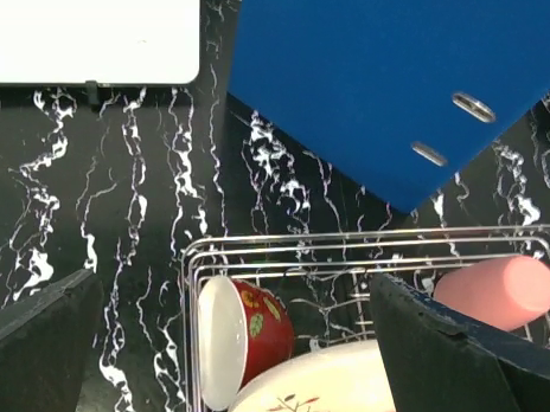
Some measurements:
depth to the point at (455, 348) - 9.4 cm
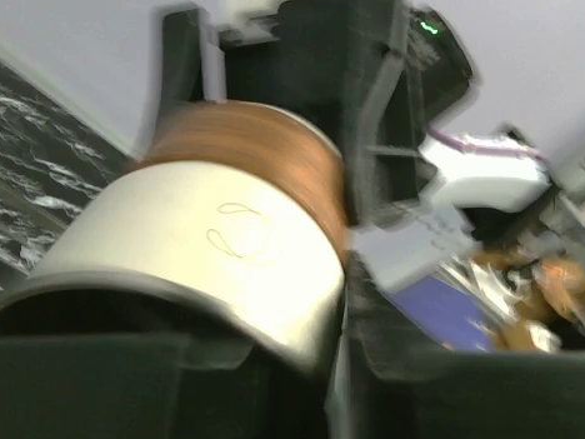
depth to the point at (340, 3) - 19.7 cm
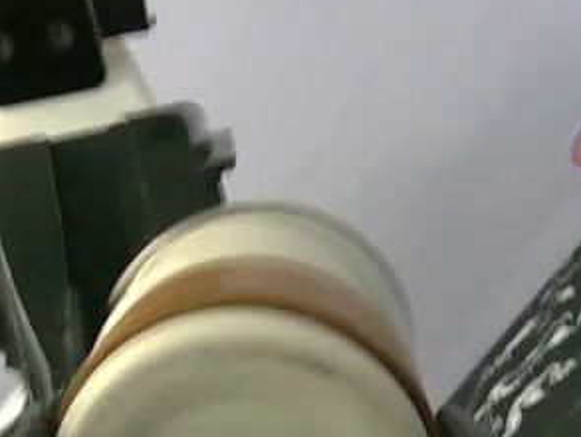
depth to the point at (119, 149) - 23.0 cm
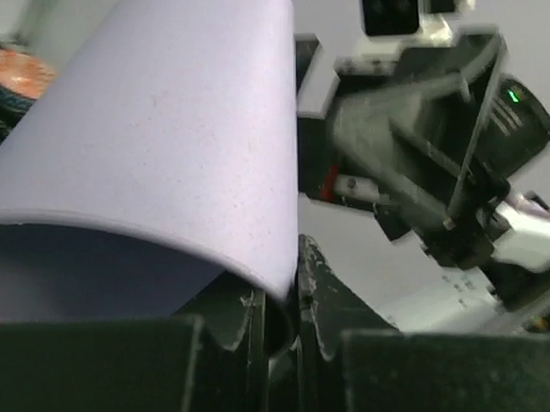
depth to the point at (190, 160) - 9.6 cm
